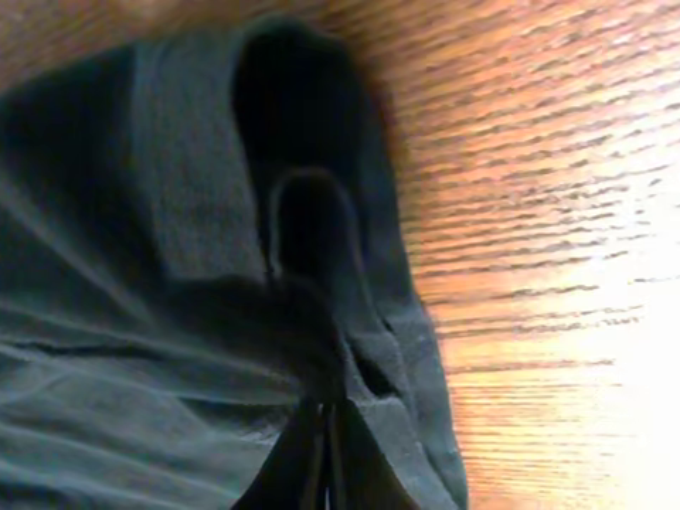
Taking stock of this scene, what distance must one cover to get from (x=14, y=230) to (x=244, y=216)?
74 mm

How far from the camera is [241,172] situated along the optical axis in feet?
0.30

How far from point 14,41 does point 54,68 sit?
11 millimetres

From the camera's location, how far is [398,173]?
88 millimetres

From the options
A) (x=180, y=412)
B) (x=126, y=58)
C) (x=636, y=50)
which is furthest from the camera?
(x=180, y=412)

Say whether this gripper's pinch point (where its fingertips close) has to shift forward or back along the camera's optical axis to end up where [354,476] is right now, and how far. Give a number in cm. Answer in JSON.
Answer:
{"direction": "back", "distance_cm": 3.4}

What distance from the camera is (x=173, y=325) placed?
12.0 cm

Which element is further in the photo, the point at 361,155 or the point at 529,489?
the point at 529,489

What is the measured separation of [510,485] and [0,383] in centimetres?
17.2

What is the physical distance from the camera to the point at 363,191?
9.0 centimetres

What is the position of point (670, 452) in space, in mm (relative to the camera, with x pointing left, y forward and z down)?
(-73, 103, 43)

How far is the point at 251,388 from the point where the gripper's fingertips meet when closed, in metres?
0.04

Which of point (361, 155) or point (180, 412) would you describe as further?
point (180, 412)

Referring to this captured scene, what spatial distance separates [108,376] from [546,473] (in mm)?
127

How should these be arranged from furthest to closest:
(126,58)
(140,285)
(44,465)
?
(44,465), (140,285), (126,58)

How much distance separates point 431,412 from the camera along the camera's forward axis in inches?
4.54

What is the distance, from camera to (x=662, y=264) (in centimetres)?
8.3

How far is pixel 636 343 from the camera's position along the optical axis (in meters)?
0.09

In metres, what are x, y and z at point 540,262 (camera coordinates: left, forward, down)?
(-0.038, 0.089, 0.001)

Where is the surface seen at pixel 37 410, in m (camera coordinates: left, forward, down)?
(0.115, 0.170, 0.059)

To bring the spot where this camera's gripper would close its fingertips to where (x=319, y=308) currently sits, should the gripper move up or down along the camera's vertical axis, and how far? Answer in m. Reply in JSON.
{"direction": "up", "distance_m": 0.022}

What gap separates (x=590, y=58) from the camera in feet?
0.23

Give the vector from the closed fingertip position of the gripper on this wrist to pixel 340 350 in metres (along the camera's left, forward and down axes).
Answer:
(-0.003, 0.014, -0.012)

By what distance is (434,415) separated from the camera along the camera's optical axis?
4.55 inches

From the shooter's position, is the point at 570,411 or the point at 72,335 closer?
the point at 570,411

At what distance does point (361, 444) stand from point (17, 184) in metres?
0.10

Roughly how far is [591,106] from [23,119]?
0.390 ft
